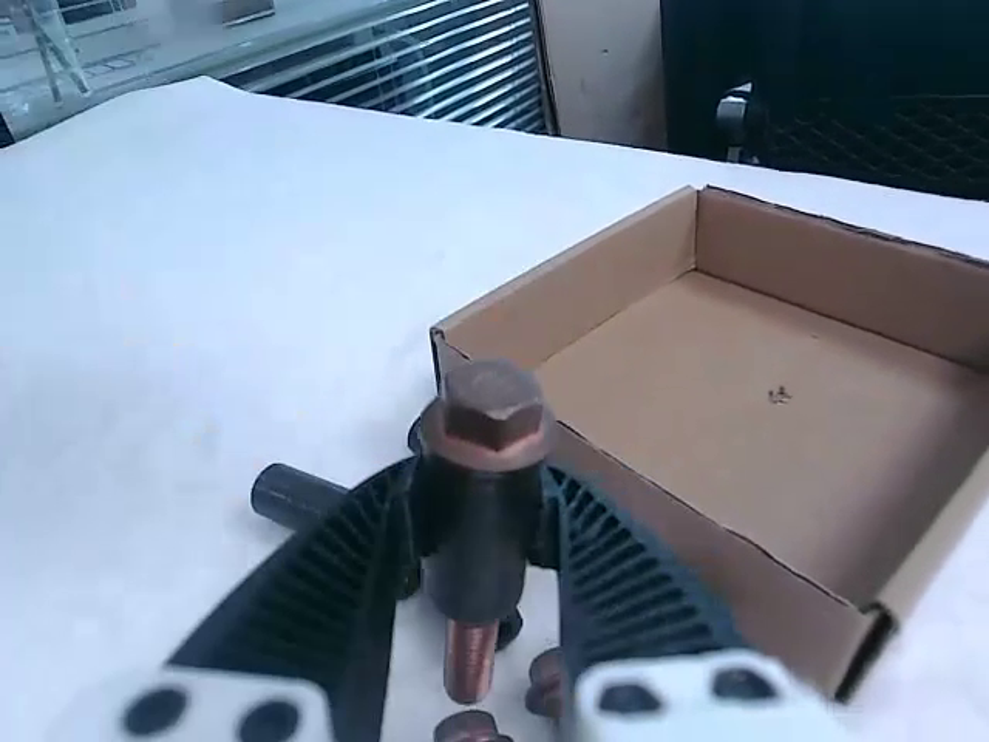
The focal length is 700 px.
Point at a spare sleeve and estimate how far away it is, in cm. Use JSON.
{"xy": [297, 495], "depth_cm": 21.9}
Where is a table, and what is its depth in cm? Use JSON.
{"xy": [187, 279], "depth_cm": 36.3}
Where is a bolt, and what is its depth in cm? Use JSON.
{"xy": [487, 405], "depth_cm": 10.0}
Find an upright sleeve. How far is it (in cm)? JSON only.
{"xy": [476, 541], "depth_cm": 11.1}
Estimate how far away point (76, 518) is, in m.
0.237
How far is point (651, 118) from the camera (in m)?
1.343
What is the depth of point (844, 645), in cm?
15.6
